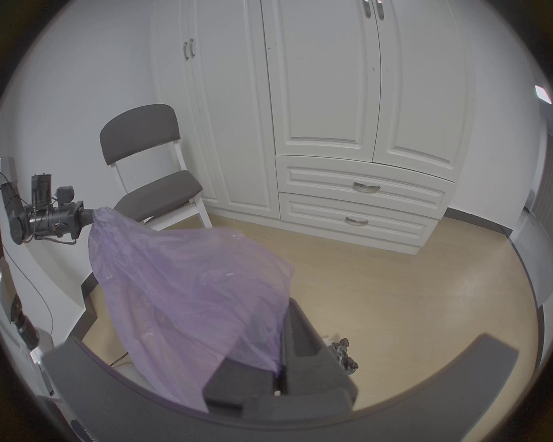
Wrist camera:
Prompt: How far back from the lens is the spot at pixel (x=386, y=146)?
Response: 431 millimeters.

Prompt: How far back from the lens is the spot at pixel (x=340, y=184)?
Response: 589 millimeters.

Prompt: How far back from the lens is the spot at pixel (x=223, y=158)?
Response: 737 millimeters.

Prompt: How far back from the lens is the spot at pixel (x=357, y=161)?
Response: 507 millimeters.

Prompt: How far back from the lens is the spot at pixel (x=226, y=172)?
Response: 790 millimeters.

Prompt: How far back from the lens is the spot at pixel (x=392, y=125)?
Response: 381 millimeters.

